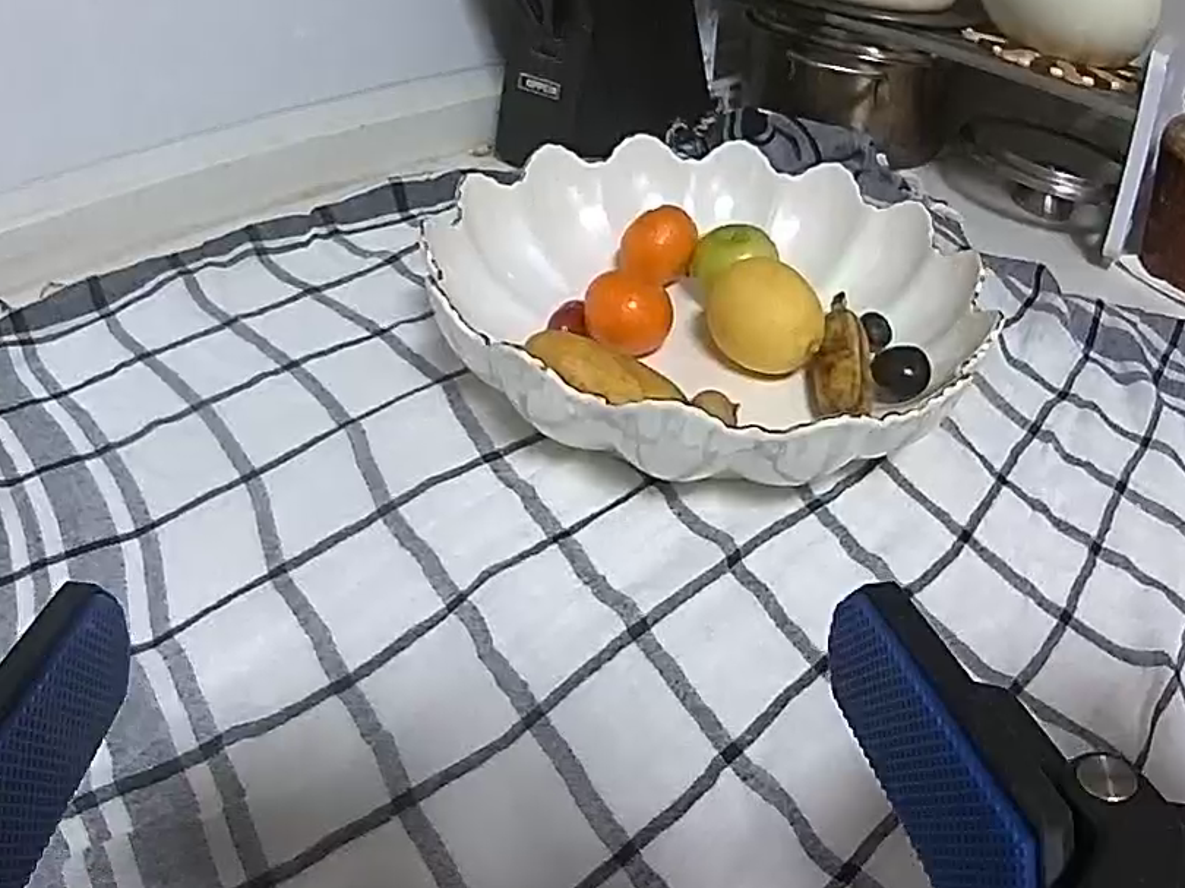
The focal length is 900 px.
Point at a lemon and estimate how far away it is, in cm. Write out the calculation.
Position in the image: (761, 305)
Endpoints: (721, 274), (807, 360)
Span in pixels = sqrt((807 - 721)^2 + (360 - 274)^2) = 122 px
Actual span ≈ 5.9 cm
Depth = focal length * actual span / span in pixels = 900 * 5.9 / 122 = 43.5 cm
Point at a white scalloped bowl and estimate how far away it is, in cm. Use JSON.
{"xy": [517, 252], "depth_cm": 49.9}
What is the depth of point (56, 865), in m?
0.227
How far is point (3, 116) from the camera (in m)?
0.501
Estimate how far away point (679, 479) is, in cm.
35.5
